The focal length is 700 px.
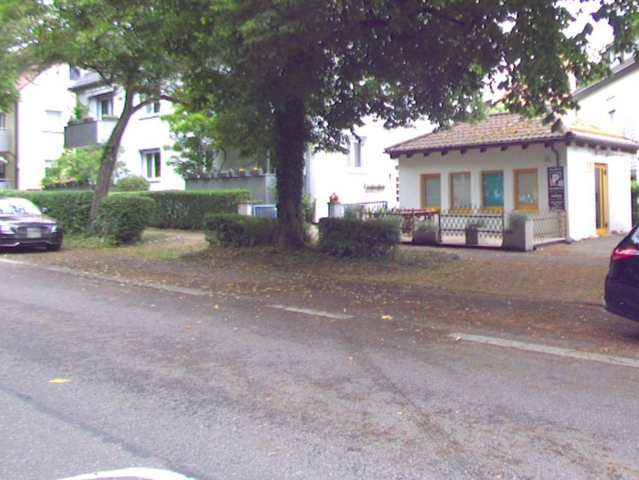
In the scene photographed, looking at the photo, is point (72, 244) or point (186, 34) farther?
point (72, 244)

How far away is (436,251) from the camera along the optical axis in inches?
682

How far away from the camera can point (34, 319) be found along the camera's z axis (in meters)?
9.14

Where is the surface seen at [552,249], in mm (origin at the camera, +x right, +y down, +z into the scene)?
(5715, 276, 16743)

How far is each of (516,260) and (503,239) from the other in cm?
458

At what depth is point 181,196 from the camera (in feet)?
85.3

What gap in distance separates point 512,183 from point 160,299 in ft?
39.0

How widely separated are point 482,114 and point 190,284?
27.4 feet

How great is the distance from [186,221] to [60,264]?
9708mm

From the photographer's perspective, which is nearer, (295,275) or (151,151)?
(295,275)

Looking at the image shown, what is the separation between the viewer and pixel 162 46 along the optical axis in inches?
560

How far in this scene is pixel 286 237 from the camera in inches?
589

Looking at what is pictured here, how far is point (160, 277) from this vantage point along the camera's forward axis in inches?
533

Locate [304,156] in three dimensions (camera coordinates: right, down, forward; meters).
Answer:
(-0.29, -1.72, 15.14)

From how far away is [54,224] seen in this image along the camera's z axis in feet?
65.3

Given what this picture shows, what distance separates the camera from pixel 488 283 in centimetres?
1138

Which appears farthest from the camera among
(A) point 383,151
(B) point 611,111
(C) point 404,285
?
(B) point 611,111

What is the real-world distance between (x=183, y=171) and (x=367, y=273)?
16.7 meters

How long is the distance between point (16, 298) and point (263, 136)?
23.9ft

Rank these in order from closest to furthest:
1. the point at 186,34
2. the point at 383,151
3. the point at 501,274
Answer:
the point at 501,274 < the point at 186,34 < the point at 383,151

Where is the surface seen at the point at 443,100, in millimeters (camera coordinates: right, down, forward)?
(2663, -2901, 14756)

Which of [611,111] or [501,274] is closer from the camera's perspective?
[501,274]

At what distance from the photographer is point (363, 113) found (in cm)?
1694
